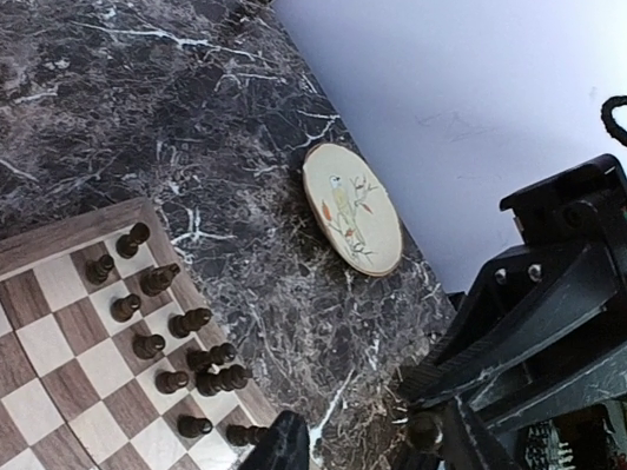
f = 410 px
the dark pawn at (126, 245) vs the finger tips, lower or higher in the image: higher
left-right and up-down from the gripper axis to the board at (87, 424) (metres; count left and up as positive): 0.17, -0.10
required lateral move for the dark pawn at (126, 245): left
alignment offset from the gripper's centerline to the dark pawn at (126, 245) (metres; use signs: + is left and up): 0.17, -0.03
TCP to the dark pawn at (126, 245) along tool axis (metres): 0.15
